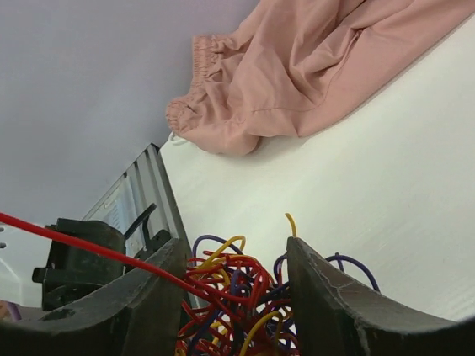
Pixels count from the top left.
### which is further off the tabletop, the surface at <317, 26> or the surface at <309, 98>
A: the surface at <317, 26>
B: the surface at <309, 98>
A

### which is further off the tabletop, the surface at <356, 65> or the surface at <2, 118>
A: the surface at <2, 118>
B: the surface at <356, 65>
A

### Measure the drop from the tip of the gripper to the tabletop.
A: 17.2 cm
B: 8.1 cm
A

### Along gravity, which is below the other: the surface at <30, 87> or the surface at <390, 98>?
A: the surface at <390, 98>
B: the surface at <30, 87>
A

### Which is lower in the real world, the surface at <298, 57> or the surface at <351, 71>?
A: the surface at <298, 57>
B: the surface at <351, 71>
B

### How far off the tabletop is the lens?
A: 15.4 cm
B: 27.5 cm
B

